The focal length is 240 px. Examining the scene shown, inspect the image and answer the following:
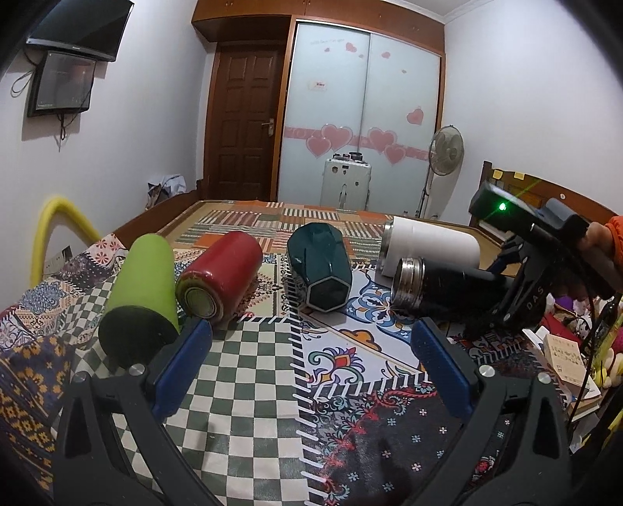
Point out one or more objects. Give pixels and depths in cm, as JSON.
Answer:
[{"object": "striped cover", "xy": [295, 218], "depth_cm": 115.1}, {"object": "white cup", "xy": [428, 249], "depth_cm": 27.2}, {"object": "patterned tablecloth", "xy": [254, 373], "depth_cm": 16.0}, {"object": "dark teal faceted cup", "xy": [321, 268], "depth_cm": 22.4}, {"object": "red cup", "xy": [218, 278], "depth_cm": 18.7}, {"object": "green cup", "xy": [139, 296], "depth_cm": 13.2}]

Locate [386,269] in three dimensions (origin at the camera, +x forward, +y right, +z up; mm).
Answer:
(300, 97, -23)

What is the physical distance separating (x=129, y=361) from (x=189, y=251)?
9.65 inches

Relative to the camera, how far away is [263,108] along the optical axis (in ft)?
7.635

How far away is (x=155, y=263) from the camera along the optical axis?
189 millimetres

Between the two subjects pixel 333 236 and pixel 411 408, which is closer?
pixel 411 408

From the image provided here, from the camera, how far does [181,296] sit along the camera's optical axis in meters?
0.186

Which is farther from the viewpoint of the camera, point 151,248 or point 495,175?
point 495,175

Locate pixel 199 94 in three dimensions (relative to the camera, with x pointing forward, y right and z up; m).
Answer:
(2.137, -1.314, 1.837)

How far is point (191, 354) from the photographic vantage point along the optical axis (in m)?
0.083

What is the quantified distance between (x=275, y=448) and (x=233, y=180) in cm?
288.7

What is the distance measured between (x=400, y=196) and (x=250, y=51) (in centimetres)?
241.6

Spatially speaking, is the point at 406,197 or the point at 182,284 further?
the point at 406,197

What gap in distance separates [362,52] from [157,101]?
73.37 inches

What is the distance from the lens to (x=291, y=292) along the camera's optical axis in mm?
272

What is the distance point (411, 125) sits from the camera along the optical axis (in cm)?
193.5

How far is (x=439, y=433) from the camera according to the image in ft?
0.365

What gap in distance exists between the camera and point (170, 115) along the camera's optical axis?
5.424 ft
